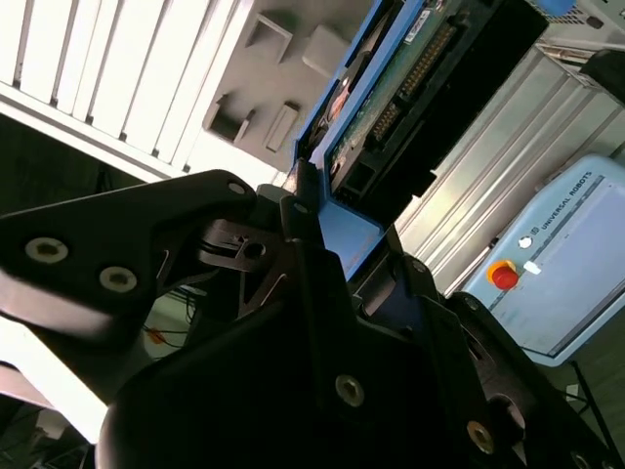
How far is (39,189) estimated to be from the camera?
1.351m

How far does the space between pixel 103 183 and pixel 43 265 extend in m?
1.356

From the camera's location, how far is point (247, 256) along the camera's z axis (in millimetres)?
109

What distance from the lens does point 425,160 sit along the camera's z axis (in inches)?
4.99

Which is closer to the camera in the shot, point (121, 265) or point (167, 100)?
point (121, 265)

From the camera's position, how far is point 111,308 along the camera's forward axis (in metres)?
0.064

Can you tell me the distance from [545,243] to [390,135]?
0.441 metres

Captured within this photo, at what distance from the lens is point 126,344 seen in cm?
6.9

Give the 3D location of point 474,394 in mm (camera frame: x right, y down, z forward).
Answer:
(34, 34, 80)

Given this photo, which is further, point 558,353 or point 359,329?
point 558,353

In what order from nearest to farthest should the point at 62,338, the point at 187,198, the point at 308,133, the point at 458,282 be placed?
the point at 62,338, the point at 187,198, the point at 308,133, the point at 458,282

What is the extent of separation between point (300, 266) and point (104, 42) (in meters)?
0.426

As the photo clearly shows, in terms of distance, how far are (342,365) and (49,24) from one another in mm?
480

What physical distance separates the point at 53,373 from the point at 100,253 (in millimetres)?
22

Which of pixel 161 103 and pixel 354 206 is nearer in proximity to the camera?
pixel 354 206

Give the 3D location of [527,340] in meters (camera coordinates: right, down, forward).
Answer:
(0.319, 0.160, 0.565)

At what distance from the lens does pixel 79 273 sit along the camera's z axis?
2.62 inches

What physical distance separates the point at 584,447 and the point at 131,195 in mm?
118

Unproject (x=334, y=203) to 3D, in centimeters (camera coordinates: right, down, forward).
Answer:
(0.8, -0.9, 13.0)

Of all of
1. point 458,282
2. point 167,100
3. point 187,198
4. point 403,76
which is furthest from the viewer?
point 458,282

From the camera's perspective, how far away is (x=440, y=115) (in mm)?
120

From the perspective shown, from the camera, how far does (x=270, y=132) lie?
0.426 m

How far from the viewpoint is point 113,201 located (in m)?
0.084
